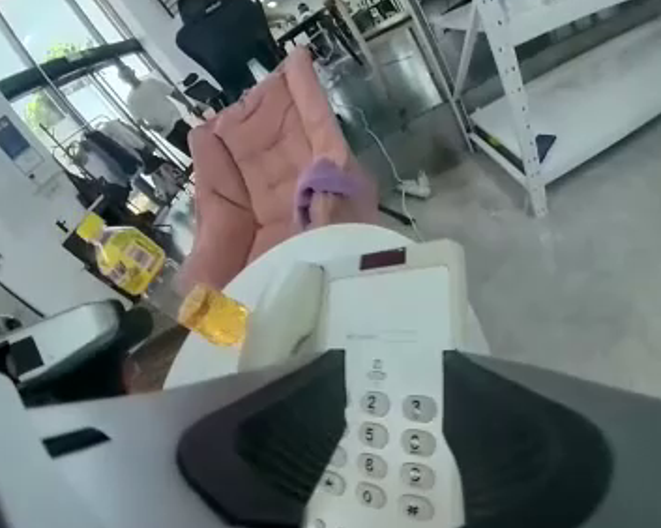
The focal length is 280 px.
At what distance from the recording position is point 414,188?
1.280 meters

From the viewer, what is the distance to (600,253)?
25.02 inches

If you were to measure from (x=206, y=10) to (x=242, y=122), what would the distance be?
0.797 metres

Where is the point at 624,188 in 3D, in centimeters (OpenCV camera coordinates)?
(102.6, -22.8, 63.8)

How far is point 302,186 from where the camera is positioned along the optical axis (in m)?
0.627

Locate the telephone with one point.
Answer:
(382, 455)

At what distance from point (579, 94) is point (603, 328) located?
36.98 inches

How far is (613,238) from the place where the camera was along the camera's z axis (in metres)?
0.619

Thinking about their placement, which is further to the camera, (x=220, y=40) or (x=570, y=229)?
(x=220, y=40)

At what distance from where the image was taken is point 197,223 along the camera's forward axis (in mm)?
1038

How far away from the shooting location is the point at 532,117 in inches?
32.99

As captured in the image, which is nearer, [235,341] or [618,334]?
[235,341]

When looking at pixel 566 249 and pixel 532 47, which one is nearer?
pixel 566 249

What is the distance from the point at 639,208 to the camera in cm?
57.8

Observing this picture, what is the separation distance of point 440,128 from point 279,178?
2.643ft

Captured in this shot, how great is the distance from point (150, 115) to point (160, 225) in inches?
64.16

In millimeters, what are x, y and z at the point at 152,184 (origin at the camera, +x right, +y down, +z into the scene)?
(-2326, -929, 3374)

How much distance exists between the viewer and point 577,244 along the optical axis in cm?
69.8
